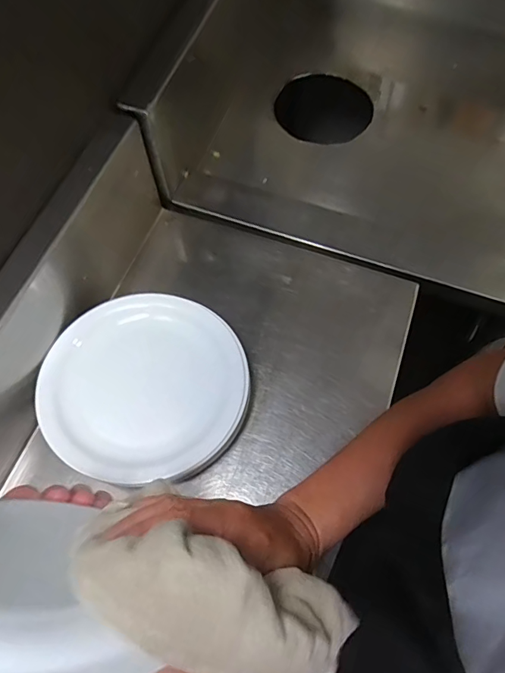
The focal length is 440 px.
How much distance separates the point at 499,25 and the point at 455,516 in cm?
102.7

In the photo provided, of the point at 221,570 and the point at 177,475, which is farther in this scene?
the point at 177,475

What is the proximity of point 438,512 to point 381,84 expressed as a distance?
1.02m

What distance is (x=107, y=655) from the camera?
0.21 metres

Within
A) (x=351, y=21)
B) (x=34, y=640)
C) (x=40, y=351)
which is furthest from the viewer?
(x=351, y=21)

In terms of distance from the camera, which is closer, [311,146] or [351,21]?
[311,146]

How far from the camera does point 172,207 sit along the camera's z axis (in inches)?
27.16

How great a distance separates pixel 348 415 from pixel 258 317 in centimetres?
18.1

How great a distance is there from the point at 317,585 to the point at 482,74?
3.094 feet

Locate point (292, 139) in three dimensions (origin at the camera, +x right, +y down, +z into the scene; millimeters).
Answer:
(71, -342, 788)

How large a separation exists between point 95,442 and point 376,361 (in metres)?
0.36

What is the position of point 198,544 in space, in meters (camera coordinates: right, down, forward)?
(-0.027, 0.105, 0.218)

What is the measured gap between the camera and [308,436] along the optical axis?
1.763ft

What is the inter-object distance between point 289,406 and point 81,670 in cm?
38.1

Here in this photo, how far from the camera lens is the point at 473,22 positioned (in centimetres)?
91.5

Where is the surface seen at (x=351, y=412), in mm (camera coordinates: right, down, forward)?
(125, 97, 547)

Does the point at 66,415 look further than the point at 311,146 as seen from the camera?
No

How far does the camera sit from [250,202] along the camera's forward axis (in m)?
0.70

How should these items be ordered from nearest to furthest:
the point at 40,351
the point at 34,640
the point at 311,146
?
the point at 34,640 < the point at 40,351 < the point at 311,146

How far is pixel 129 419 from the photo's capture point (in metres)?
0.49

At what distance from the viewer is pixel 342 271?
25.17 inches

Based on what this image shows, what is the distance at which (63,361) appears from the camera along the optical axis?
1.689ft

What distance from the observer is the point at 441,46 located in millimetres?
1031
